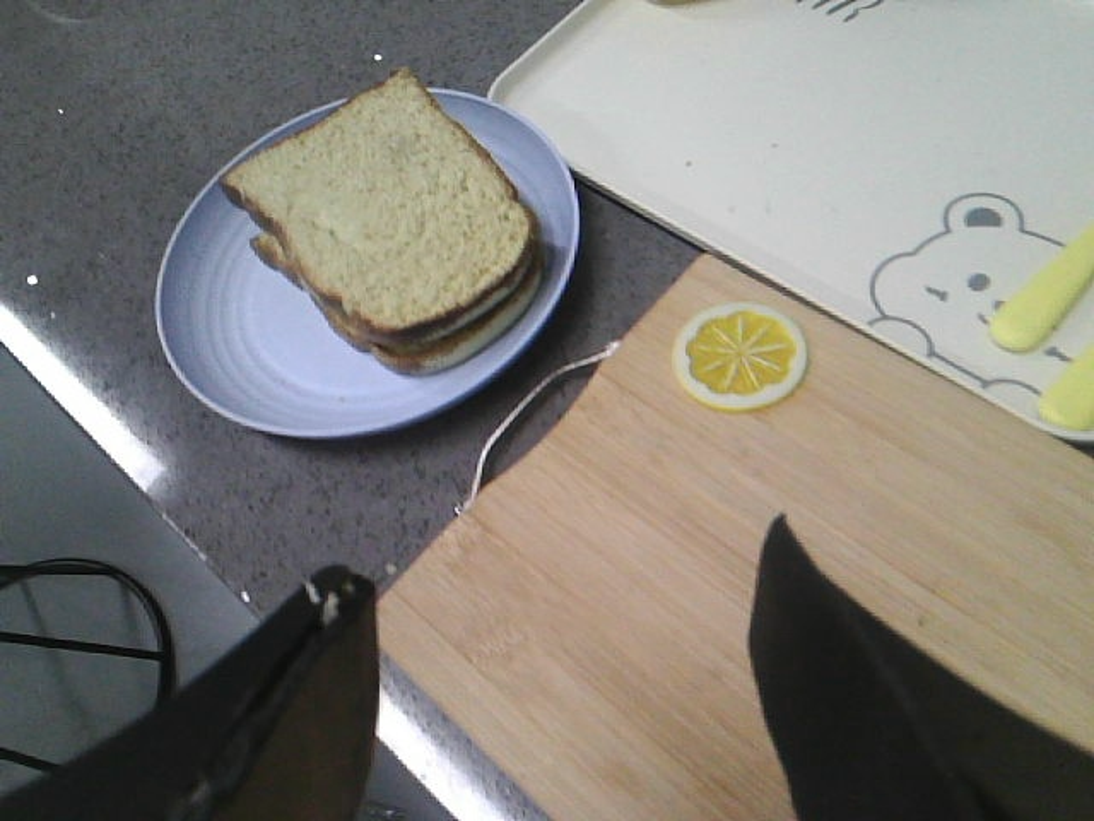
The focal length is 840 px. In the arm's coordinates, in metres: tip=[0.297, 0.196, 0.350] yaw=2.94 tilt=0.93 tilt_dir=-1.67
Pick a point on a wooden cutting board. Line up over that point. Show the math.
Wooden cutting board: pixel (571, 620)
Going straight down, the gripper lands at: (655, 810)
Error right in the picture ≈ -0.027 m
Error up in the picture ≈ 0.067 m
Picture right, in the arm's axes = (cos(yaw), sin(yaw)) = (cos(2.94), sin(2.94)) = (-0.980, 0.200)
Picture up, in the arm's axes = (-sin(yaw), cos(yaw)) = (-0.200, -0.980)
Move = error right × picture right + error up × picture up = -0.027 × (-0.980, 0.200) + 0.067 × (-0.200, -0.980) = (0.013, -0.071) m
New position = tip + move = (0.297, 0.196) + (0.013, -0.071) = (0.310, 0.125) m
Distance to move = √(0.013² + (-0.071)²) = 0.072 m
Lined up already (within 0.02 m)? 0.072 ≥ 0.02, so no
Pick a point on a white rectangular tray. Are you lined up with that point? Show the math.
White rectangular tray: pixel (886, 154)
Going straight down, the gripper lands at: (655, 810)
Error right in the picture ≈ 0.145 m
Error up in the picture ≈ 0.299 m
Picture right, in the arm's axes = (cos(yaw), sin(yaw)) = (cos(2.94), sin(2.94)) = (-0.980, 0.200)
Picture up, in the arm's axes = (-sin(yaw), cos(yaw)) = (-0.200, -0.980)
Move = error right × picture right + error up × picture up = 0.145 × (-0.980, 0.200) + 0.299 × (-0.200, -0.980) = (-0.202, -0.264) m
New position = tip + move = (0.297, 0.196) + (-0.202, -0.264) = (0.095, -0.068) m
Distance to move = √((-0.202)² + (-0.264)²) = 0.332 m
Lined up (within 0.02 m)? 0.332 ≥ 0.02, so no
